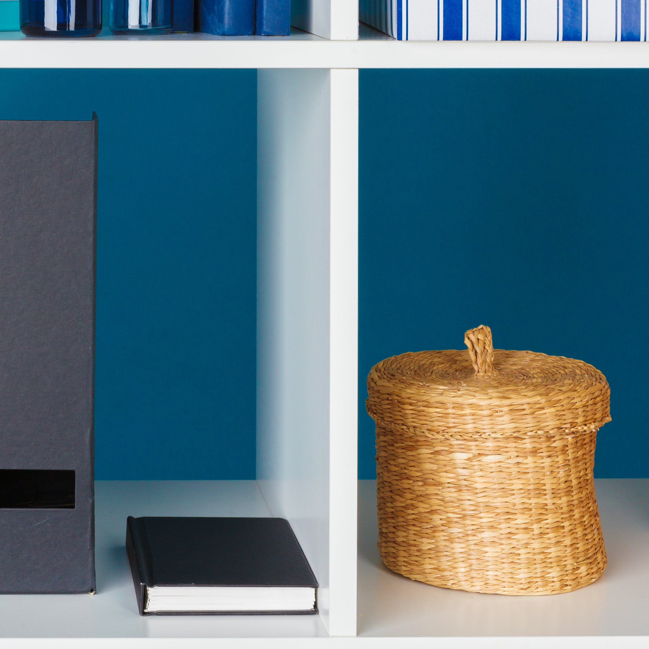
- How broad is the wicker basket with lid?
- 0.17 m
- From this vantage point, how far off is the dark gray magazine file at pixel 14,356?
- 1.43 m
